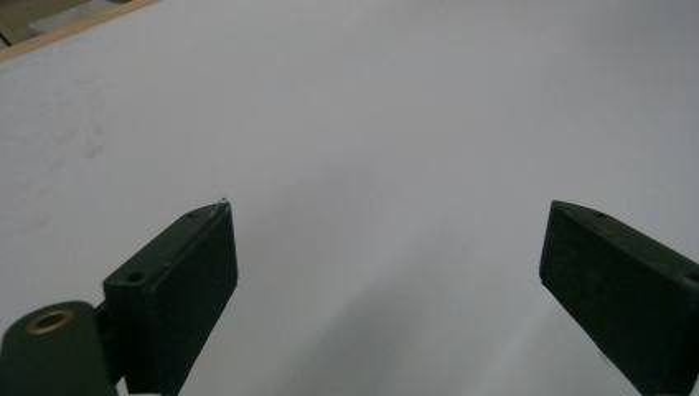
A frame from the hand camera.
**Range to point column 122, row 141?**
0.230 m

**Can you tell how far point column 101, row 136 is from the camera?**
0.235 m

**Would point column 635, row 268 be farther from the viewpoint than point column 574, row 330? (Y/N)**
N

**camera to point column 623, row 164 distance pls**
0.182 m

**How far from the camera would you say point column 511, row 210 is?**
0.172 m

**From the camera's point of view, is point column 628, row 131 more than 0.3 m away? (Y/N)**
N

